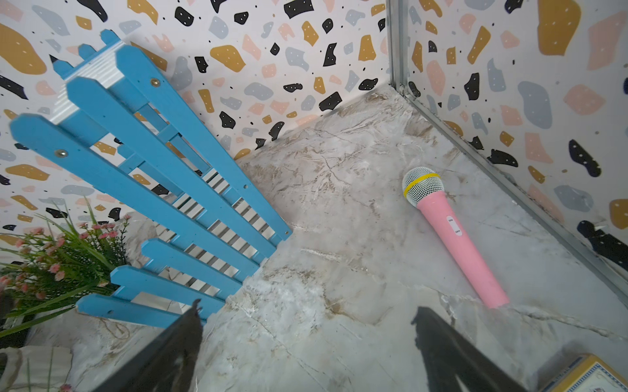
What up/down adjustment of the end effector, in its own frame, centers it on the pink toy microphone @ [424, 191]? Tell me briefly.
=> Shift 3.9 cm down.
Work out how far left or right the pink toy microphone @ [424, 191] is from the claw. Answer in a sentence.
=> The TCP must translate sideways to align with the pink toy microphone @ [424, 191], by 15.0 cm to the right.
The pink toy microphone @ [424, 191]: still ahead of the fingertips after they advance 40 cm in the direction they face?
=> no
